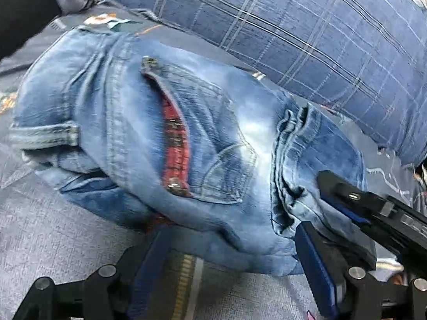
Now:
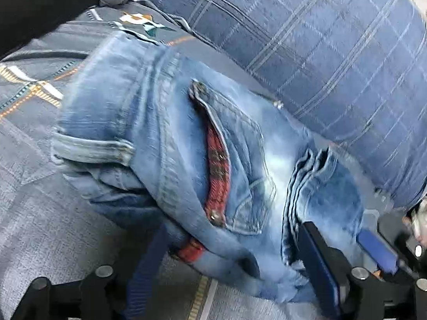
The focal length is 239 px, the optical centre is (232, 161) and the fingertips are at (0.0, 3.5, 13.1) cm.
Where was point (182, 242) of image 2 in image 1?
[147, 217]
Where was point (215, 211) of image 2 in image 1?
[174, 179]
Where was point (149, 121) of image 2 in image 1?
[94, 100]
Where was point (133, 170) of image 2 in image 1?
[83, 149]
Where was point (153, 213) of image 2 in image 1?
[119, 193]
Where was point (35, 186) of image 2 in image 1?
[12, 187]
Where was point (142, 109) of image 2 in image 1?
[86, 90]
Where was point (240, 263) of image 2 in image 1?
[221, 235]
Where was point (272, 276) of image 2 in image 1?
[261, 247]
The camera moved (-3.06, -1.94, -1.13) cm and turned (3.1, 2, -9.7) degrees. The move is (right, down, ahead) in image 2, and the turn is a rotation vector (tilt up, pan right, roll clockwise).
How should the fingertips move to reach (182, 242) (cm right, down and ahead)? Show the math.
Same point in image 1: (147, 217)
Lens distortion: small
Without the rotation = (147, 217) rotated by (-3.1, -2, 9.7) degrees = (127, 215)
Parallax in x = 127 − 182 = -55 px
Pixels from centre = 127 − 232 = -105 px
Depth = (focal length × move right − pixels from centre × move ahead) / parallax = (239 × (-3.06) − (-105) × (-1.13)) / (-55) = (-731.34 − 118.65) / (-55) = -849.99 / (-55) = 15.5 cm
Right of the camera ≈ -3.4 cm
Down from the camera ≈ 5.5 cm
From the fingertips = (right, down, depth) − fingertips = (-3.4, 5.5, 15.5) − (0.0, 3.5, 13.1) = (-3.4, 2.0, 2.4) cm
Would closing now pinch that exact spot? no
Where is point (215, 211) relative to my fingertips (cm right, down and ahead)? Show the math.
Same point in image 1: (174, 179)
Lens distortion: small
Without the rotation = (174, 179) rotated by (-3.1, -2, 9.7) degrees = (161, 181)
Parallax in x = 161 − 215 = -54 px
Pixels from centre = 161 − 232 = -71 px
Depth = (focal length × move right − pixels from centre × move ahead) / parallax = (239 × (-3.06) − (-71) × (-1.13)) / (-54) = (-731.34 − 80.23) / (-54) = -811.57 / (-54) = 15.0 cm
Right of the camera = (x − centre x) × depth / focal length = (215 − 232) × 15.0 / 239 = -1.1 cm
Down from the camera = (y − centre y) × depth / focal length = (211 − 161) × 15.0 / 239 = 3.1 cm
From the fingertips = (right, down, depth) − fingertips = (-1.1, 3.1, 15.0) − (0.0, 3.5, 13.1) = (-1.1, -0.4, 1.9) cm
Would closing now pinch that exact spot? no
